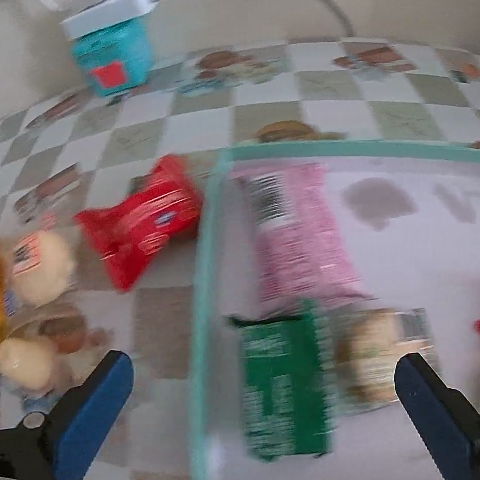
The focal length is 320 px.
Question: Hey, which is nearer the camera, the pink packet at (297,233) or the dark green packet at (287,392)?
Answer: The dark green packet.

